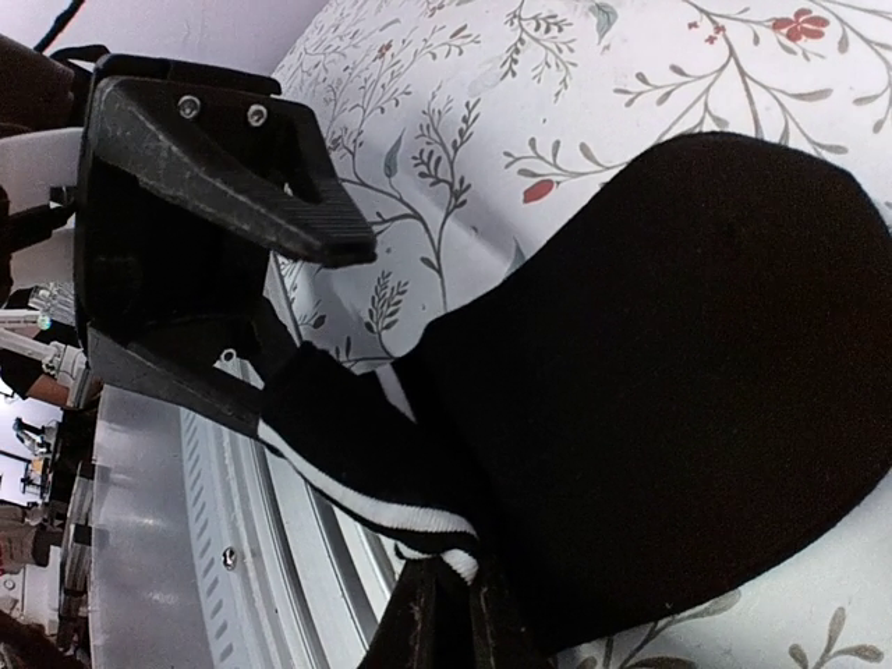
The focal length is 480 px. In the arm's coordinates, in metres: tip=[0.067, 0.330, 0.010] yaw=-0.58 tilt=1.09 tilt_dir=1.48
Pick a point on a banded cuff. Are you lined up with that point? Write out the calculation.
Banded cuff: at (375, 495)
Spot straight below the gripper: (480, 571)
Gap right in the picture ≈ 0.000 m
Gap up in the picture ≈ 0.017 m
Picture right, in the arm's axes = (cos(yaw), sin(yaw)) = (cos(-0.58), sin(-0.58)) = (0.836, -0.548)
Picture up, in the arm's axes = (-sin(yaw), cos(yaw)) = (0.548, 0.836)
Move = gap right × picture right + gap up × picture up = 0.000 × (0.836, -0.548) + 0.017 × (0.548, 0.836) = (0.009, 0.014) m
Target = tip + move = (0.067, 0.330) + (0.009, 0.014) = (0.076, 0.344) m
Length of the move = √(0.009² + 0.014²) = 0.017 m
Lined up (within 0.02 m)? 0.017 < 0.02, so yes
